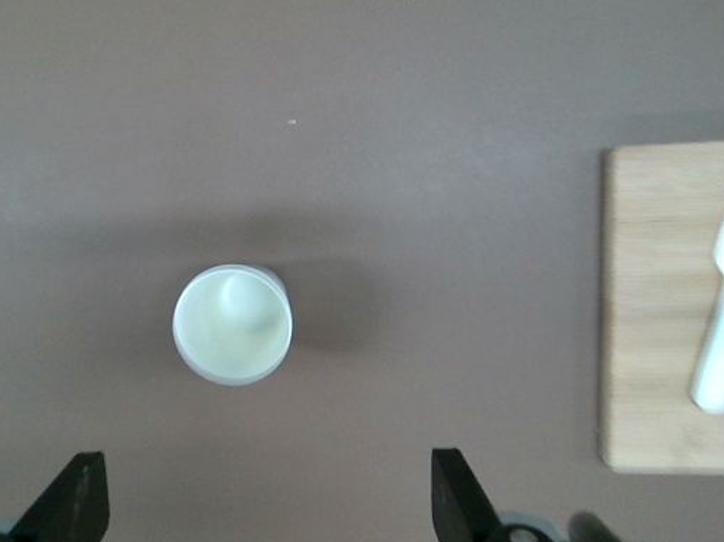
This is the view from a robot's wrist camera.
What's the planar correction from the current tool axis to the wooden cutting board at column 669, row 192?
27.0 centimetres right and 8.0 centimetres up, then it's aligned.
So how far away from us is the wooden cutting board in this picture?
It's 38.4 centimetres away.
